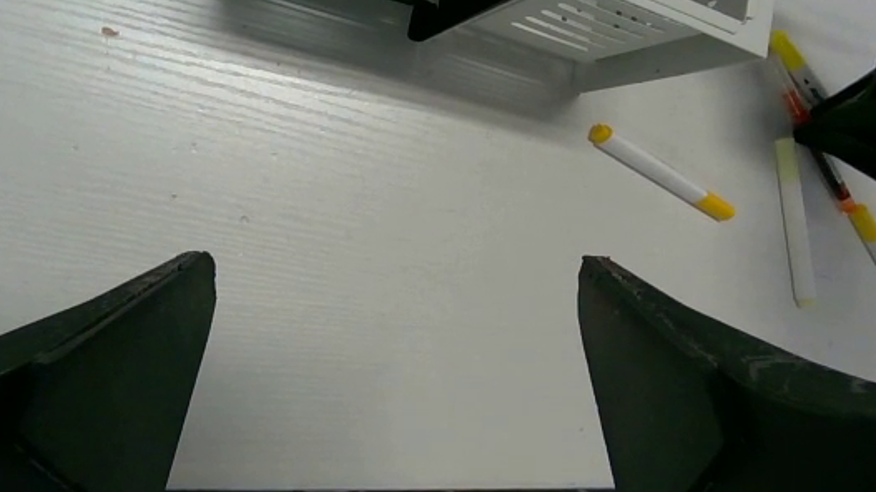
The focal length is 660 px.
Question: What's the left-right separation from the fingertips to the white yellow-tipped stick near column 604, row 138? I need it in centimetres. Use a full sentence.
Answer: The sideways correction needed to align the end effector with the white yellow-tipped stick near column 604, row 138 is 11.8 centimeters to the right.

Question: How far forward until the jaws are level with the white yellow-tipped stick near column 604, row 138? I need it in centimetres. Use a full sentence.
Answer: Along the gripper's pointing direction, the white yellow-tipped stick near column 604, row 138 lies ahead of the fingertips by 19.6 centimeters.

